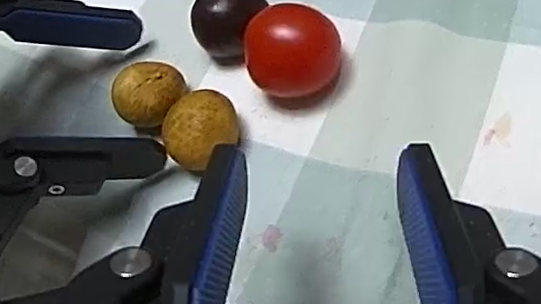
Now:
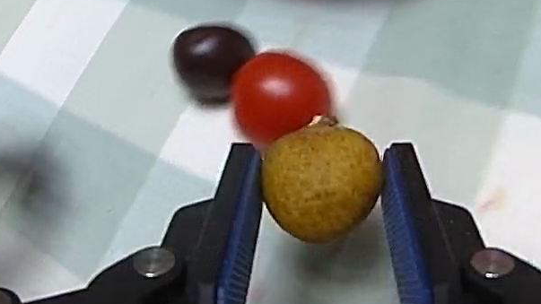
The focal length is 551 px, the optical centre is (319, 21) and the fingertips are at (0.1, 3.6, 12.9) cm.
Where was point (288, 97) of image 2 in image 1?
[295, 41]
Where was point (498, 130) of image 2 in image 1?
[500, 62]
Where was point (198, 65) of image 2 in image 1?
[215, 26]
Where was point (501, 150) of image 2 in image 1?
[503, 80]
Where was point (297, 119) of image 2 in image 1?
[305, 59]
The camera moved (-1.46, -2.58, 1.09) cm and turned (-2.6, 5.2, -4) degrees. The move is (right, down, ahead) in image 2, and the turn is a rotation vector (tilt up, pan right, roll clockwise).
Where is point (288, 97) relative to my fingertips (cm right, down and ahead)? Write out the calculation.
Same point in image 1: (295, 41)
Lens distortion: small
Corrected for the turn = (295, 41) rotated by (2.6, -5.2, 4) degrees = (244, 13)
Shift in y = 13 − 97 = -84 px
Pixels from centre = 13 − 21 = -8 px
Depth = (focal length × move down − pixels from centre × move ahead) ÷ shift = (551 × (-2.58) − (-8) × 1.09) ÷ (-84) = (-1421.58 − (-8.72)) ÷ (-84) = -1412.86 ÷ (-84) = 16.8 cm
Right of the camera = (x − centre x) × depth ÷ focal length = (288 − 319) × 16.8 ÷ 551 = -0.9 cm
Down from the camera = (y − centre y) × depth ÷ focal length = (97 − 21) × 16.8 ÷ 551 = 2.3 cm
From the fingertips = (right, down, depth) − fingertips = (-0.9, 2.3, 16.8) − (0.1, 3.6, 12.9) = (-1.0, -1.3, 3.9) cm
Between the fingers? no
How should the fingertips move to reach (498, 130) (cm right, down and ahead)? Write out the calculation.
Same point in image 1: (500, 62)
Lens distortion: small
Corrected for the turn = (500, 62) rotated by (2.6, -5.2, 4) degrees = (443, 47)
Shift in y = 47 − 130 = -83 px
Pixels from centre = 47 − 21 = 26 px
Depth = (focal length × move down − pixels from centre × move ahead) ÷ shift = (551 × (-2.58) − 26 × 1.09) ÷ (-83) = (-1421.58 − 28.34) ÷ (-83) = -1449.92 ÷ (-83) = 17.5 cm
Right of the camera ≈ 6.0 cm
Down from the camera ≈ 3.6 cm
From the fingertips = (right, down, depth) − fingertips = (6.0, 3.6, 17.5) − (0.1, 3.6, 12.9) = (5.9, 0.0, 4.6) cm
Between the fingers? no
